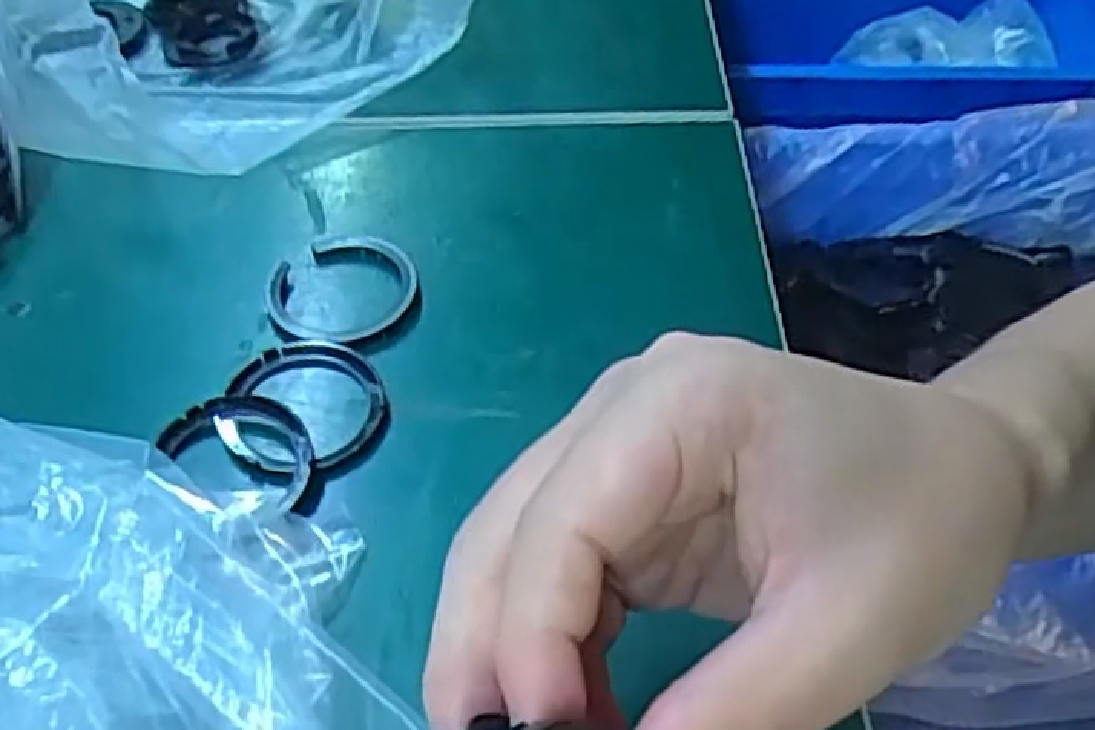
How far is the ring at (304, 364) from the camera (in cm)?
32.5
